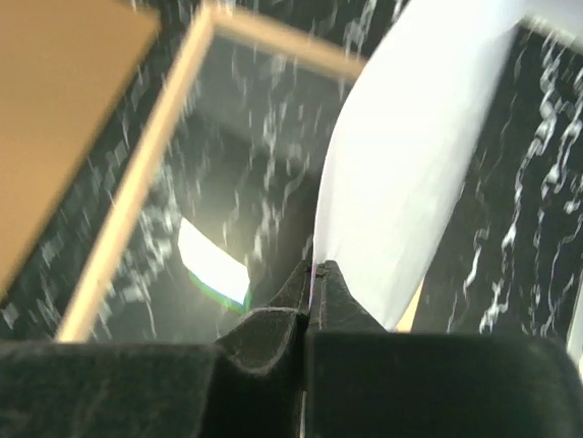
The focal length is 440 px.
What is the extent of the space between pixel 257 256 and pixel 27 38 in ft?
1.10

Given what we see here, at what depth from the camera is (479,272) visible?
0.51 meters

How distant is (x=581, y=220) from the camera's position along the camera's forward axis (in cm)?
54.0

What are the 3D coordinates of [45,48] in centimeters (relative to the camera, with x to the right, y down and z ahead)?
(-26.1, -18.2, 49.6)

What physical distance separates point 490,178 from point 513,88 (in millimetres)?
133

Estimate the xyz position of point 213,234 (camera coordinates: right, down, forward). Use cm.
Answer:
(-8.3, 1.7, 48.7)

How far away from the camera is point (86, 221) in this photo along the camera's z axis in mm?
475

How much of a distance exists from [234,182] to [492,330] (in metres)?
0.35

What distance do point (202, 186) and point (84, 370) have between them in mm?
469

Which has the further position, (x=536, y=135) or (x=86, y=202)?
(x=536, y=135)

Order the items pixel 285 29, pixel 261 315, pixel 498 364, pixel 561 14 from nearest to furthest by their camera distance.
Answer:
pixel 498 364 → pixel 261 315 → pixel 285 29 → pixel 561 14

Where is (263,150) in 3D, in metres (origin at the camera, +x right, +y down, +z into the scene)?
(-0.031, -0.078, 0.507)

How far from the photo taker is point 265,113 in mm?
513

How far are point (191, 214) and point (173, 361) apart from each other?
46.4cm

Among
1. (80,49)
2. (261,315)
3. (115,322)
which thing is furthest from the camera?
(80,49)

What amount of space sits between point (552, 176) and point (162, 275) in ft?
1.62

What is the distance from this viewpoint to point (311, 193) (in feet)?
1.66

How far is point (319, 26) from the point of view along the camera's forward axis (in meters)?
0.54

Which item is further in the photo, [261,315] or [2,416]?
[261,315]

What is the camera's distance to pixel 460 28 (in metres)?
0.25

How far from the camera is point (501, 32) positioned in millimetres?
270

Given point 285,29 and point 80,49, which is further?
point 285,29

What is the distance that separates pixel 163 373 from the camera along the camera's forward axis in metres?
0.03
